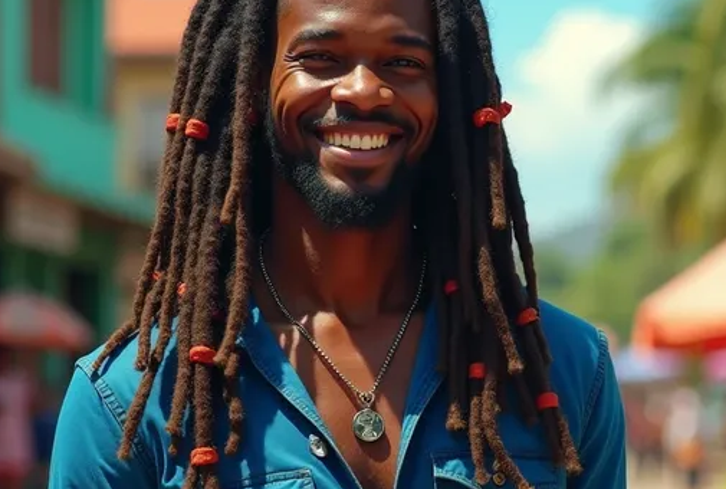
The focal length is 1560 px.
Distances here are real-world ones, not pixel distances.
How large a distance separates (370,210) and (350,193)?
0.13 feet

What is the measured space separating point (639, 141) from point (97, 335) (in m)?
16.5

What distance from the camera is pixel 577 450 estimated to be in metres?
2.28

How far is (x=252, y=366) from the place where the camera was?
226 cm

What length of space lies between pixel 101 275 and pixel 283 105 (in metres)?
18.9

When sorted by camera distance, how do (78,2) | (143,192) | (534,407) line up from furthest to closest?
(143,192) > (78,2) > (534,407)

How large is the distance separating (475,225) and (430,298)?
131 millimetres

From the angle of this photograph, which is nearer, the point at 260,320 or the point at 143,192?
the point at 260,320

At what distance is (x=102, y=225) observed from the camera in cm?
1983

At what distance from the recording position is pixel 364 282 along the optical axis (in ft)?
7.69

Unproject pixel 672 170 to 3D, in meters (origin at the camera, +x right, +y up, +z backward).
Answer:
(5.97, 1.43, -30.16)

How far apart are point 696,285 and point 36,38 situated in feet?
41.6

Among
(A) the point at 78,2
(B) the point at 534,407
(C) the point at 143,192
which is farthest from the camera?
(C) the point at 143,192

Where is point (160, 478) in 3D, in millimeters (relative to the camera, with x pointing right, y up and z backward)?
(-283, -326, -2188)

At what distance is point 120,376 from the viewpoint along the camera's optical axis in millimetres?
2235

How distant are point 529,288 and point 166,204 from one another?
0.58 metres

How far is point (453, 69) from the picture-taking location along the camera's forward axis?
7.54 ft

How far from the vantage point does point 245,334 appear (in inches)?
89.6

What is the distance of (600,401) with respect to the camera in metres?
2.36

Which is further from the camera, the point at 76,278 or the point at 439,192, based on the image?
the point at 76,278

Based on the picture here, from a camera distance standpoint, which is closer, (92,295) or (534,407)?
(534,407)

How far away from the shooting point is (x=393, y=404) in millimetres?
2251

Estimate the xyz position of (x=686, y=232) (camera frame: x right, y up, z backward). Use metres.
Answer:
(6.47, 0.24, -31.27)
